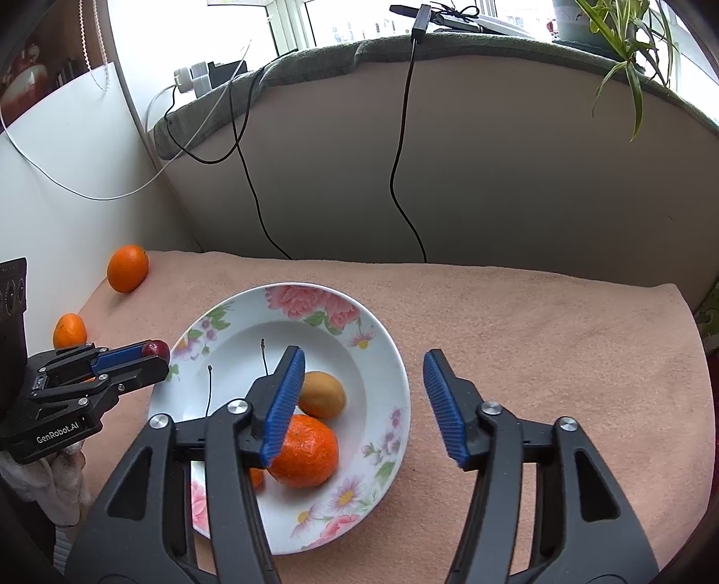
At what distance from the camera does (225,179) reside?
0.386 m

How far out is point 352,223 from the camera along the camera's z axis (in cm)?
37.9

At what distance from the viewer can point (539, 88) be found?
184 mm

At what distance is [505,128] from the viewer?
0.754 feet

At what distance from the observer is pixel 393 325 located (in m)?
0.193

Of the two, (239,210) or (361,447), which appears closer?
(361,447)

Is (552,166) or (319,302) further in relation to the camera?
(552,166)

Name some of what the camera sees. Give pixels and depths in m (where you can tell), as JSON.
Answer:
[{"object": "flowered white plate", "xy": [387, 346], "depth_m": 0.147}, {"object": "tan longan", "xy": [321, 395], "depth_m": 0.139}, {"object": "dark red cherry", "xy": [158, 348], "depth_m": 0.148}, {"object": "small mandarin", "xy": [70, 331]}]

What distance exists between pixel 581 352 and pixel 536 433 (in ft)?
0.401

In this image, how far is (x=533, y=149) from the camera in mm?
234

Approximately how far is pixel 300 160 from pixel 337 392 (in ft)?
0.971

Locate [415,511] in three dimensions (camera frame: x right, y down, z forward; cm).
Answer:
(2.8, 11.8, 10.6)

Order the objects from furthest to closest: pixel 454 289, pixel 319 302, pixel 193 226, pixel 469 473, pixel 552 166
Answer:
pixel 193 226
pixel 552 166
pixel 454 289
pixel 319 302
pixel 469 473

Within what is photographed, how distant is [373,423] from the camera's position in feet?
0.423

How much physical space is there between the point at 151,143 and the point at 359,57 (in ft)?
1.459

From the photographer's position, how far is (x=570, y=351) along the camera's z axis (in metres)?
0.145

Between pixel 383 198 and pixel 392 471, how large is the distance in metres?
0.303

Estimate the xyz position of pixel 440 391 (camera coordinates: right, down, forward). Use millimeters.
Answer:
(29, 39, 93)
